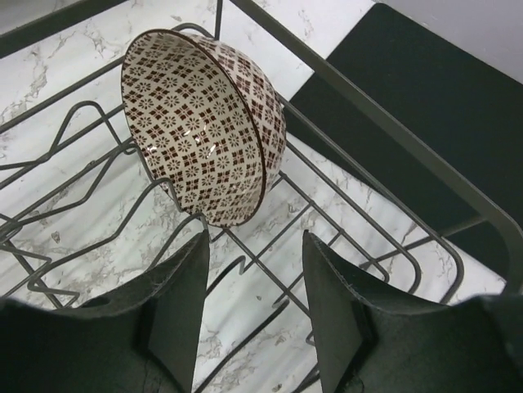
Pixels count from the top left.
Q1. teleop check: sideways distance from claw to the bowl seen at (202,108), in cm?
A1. left: 3.8

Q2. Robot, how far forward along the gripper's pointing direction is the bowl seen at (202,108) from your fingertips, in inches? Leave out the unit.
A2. 4.5

